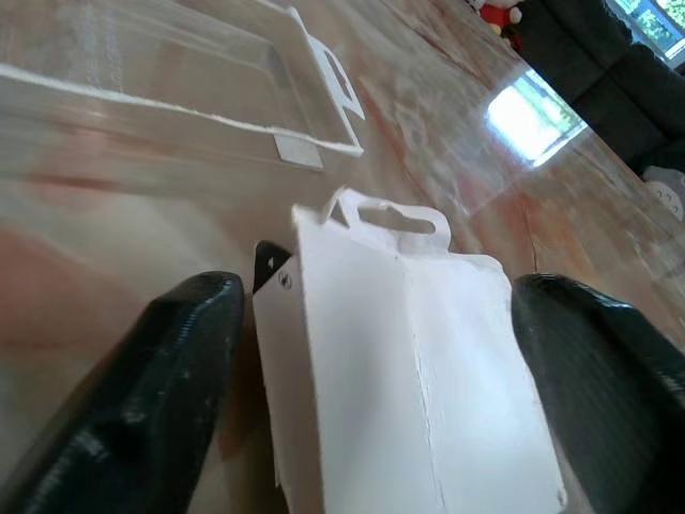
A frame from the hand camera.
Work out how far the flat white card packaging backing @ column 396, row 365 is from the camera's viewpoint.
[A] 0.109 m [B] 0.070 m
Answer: [A] 0.109 m
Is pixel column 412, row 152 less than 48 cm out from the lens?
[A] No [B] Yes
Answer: [B] Yes
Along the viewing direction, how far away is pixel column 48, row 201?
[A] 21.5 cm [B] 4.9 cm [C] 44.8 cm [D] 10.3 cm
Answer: [D] 10.3 cm
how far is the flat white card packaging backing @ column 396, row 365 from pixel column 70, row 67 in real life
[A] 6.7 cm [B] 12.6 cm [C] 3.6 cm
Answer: [B] 12.6 cm
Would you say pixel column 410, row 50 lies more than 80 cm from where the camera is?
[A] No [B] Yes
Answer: [A] No
